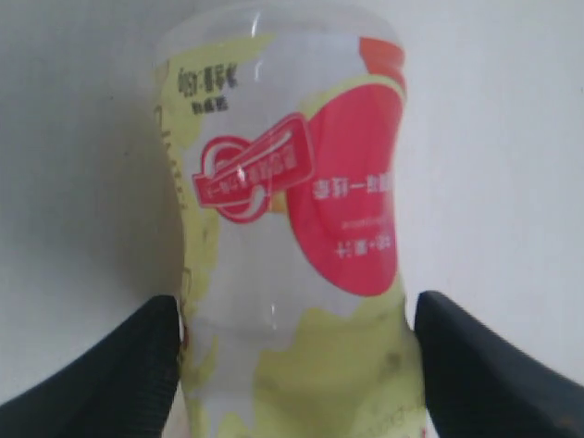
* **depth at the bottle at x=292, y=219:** 3.7 inches.
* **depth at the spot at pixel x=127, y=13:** 5.0 inches.
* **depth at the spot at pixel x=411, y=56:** 7.7 inches.
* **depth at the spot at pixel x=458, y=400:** 3.8 inches.
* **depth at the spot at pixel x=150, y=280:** 5.2 inches.
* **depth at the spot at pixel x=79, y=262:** 4.8 inches.
